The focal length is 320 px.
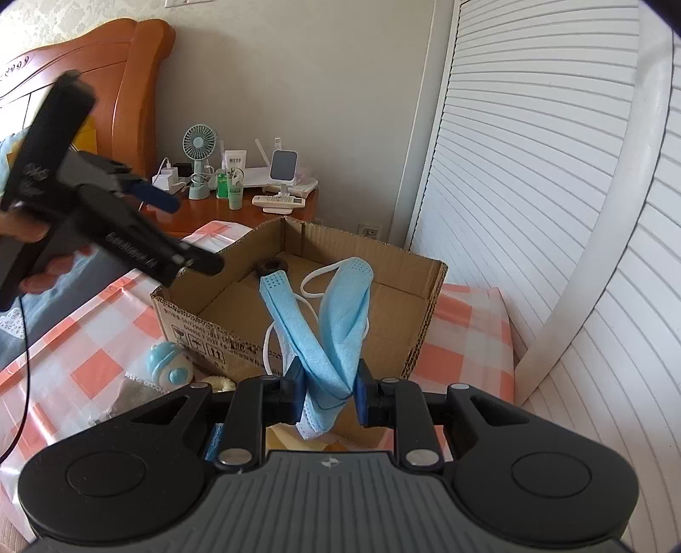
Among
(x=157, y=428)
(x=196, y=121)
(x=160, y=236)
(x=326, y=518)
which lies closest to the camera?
(x=326, y=518)

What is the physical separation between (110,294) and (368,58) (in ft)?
2.935

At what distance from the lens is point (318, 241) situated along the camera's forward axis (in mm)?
453

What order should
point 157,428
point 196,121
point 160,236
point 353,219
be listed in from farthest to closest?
point 353,219 → point 196,121 → point 160,236 → point 157,428

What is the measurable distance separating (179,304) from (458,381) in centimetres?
31.7

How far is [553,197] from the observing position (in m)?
0.346

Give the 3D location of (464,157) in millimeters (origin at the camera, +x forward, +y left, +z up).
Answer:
(643, -311, 309)

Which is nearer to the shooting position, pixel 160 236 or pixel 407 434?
pixel 407 434

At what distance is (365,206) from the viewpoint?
3.422 ft

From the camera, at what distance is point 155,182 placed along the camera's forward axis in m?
0.749

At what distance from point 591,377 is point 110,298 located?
0.584m

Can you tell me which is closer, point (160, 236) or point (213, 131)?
point (160, 236)

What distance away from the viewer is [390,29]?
68.3 cm

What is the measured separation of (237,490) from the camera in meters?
0.050

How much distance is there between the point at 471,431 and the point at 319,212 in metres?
1.038

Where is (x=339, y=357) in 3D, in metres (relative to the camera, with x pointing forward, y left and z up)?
(0.135, -0.004, -0.029)

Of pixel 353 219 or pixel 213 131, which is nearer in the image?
pixel 213 131

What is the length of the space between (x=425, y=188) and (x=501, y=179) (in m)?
0.441

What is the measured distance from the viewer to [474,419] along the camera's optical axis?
0.072m

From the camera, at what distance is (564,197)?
322 millimetres

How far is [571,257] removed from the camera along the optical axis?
0.312 meters

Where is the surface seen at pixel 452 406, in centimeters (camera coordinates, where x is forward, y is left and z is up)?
(8.7, -3.7, -3.5)

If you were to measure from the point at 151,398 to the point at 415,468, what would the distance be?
281mm
